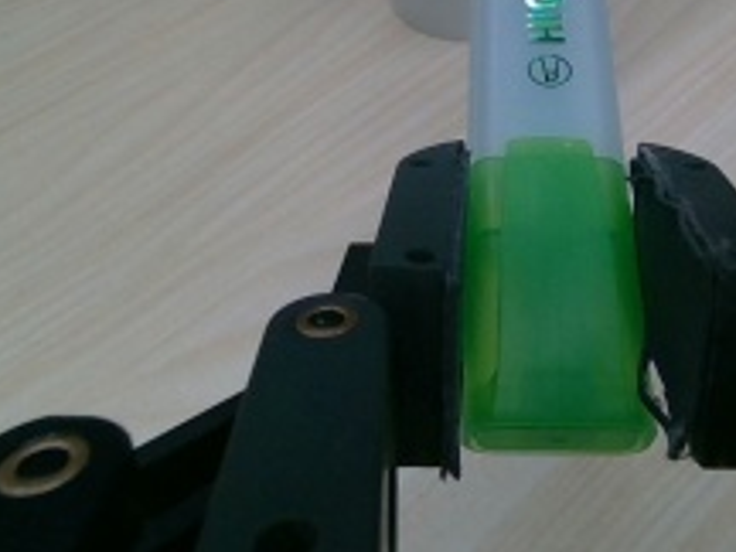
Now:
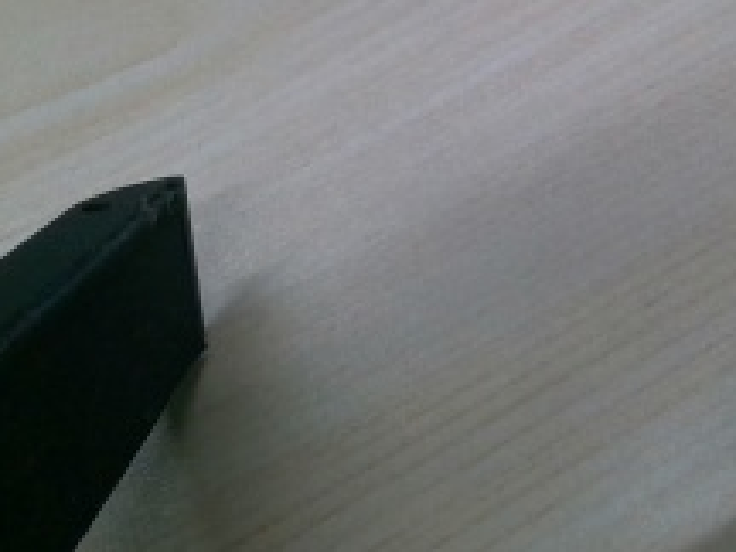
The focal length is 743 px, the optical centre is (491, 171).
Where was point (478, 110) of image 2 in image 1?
out of view
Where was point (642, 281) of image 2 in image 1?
out of view
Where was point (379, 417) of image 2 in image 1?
out of view
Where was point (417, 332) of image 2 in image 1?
out of view
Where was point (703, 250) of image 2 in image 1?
out of view
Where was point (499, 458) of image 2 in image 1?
out of view
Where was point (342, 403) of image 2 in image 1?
out of view
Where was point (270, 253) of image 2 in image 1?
out of view
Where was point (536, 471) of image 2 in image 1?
out of view
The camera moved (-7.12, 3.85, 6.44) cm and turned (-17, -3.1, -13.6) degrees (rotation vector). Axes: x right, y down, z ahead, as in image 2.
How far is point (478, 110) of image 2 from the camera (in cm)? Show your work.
Match in image 1: out of view, so can't triangulate
Depth by eye ~ 11.8 cm
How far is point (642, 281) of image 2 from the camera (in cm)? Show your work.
Match in image 1: out of view, so can't triangulate
Depth by eye ~ 10.5 cm
